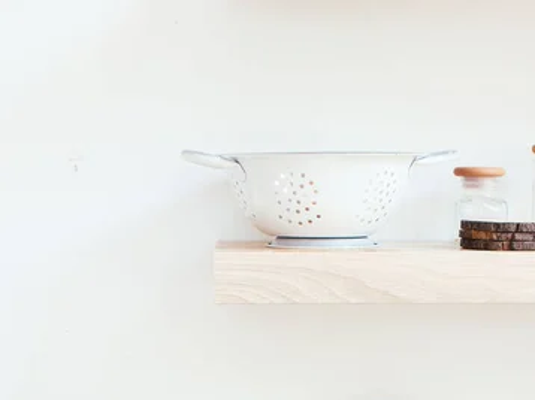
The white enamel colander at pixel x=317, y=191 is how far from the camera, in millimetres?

Estimated at 1822 millimetres.

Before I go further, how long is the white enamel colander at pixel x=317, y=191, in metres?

Roughly 0.258 metres.

